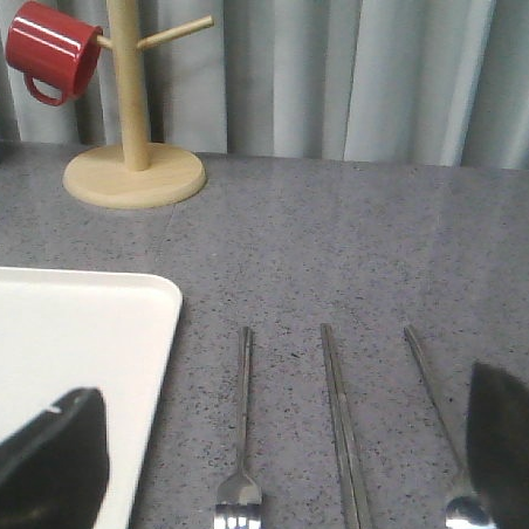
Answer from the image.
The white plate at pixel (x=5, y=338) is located 0.35 metres from the end effector's fingertips.
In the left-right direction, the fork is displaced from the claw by 0.03 metres to the left.
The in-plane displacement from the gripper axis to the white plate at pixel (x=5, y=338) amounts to 0.20 metres to the left and 0.12 metres down.
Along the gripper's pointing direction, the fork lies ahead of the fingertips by 0.15 metres.
